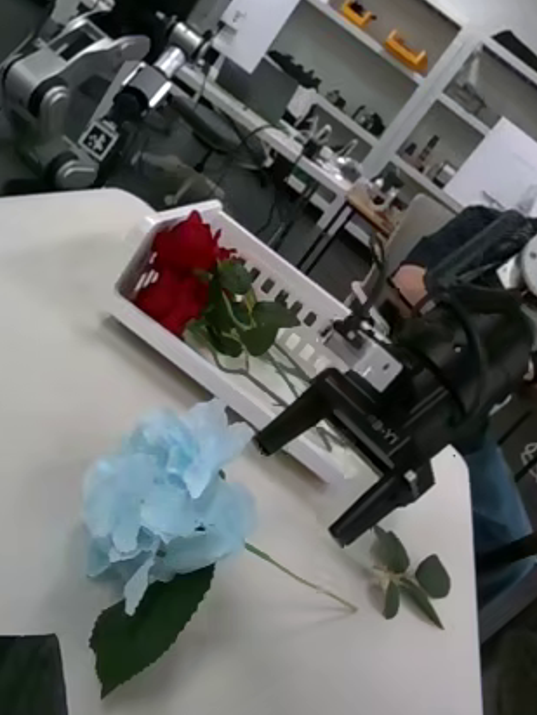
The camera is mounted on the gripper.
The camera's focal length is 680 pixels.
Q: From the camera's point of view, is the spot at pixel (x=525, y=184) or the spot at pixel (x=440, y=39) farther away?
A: The spot at pixel (x=440, y=39).
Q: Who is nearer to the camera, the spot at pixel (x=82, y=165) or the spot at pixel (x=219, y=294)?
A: The spot at pixel (x=219, y=294).
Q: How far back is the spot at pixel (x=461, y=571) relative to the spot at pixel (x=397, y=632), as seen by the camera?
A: 0.17m.
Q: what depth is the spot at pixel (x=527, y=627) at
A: 1.25m.
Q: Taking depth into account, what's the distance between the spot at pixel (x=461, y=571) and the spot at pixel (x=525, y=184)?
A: 3.09m.
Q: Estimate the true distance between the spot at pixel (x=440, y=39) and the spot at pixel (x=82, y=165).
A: 4.03m.
